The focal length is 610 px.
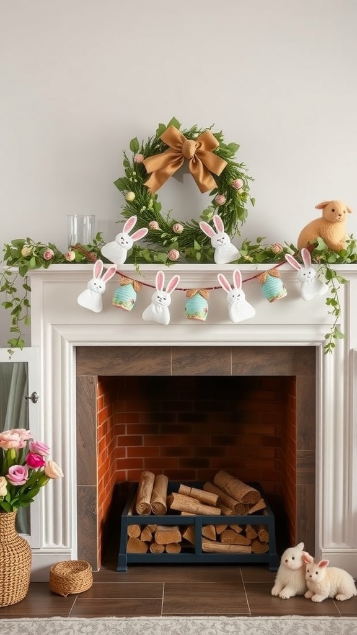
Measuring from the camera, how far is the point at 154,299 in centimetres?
256

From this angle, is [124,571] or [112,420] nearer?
[124,571]

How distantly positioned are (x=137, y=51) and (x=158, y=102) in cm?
26

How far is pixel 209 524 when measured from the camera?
2850mm

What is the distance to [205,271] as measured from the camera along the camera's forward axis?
2.62 metres

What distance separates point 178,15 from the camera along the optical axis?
2.93 metres

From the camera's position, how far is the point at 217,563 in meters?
2.82

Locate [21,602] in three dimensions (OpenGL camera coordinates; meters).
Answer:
(-0.63, -1.14, -2.45)

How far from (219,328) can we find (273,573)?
1.11m

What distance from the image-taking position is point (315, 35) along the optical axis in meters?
2.93

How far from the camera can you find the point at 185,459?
3338mm

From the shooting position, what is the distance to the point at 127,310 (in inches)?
105

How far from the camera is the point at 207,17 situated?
2.93 metres

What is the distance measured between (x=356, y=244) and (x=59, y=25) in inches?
68.9

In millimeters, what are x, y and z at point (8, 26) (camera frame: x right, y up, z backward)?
(-815, 1394, -2932)

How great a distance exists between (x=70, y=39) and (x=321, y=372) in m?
1.96

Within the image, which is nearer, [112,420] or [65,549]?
[65,549]

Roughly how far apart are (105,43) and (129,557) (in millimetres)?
2406

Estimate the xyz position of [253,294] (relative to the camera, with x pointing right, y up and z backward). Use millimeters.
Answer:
(328, 99, -2670)

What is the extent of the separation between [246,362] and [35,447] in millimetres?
975
